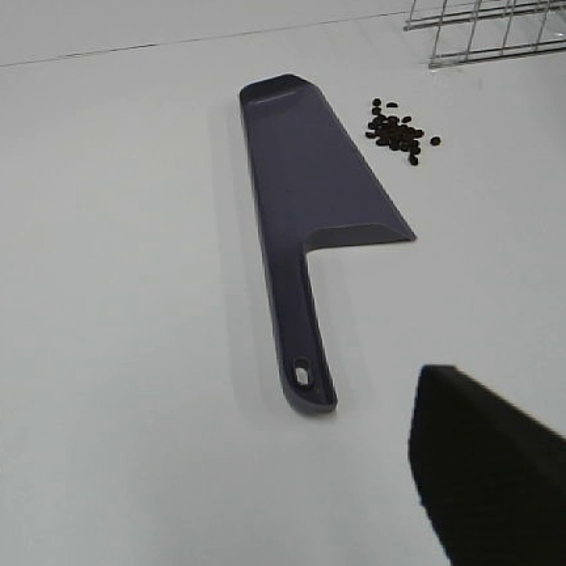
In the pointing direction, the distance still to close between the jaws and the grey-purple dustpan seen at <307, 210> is 378 mm.
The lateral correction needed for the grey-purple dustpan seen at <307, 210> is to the right.
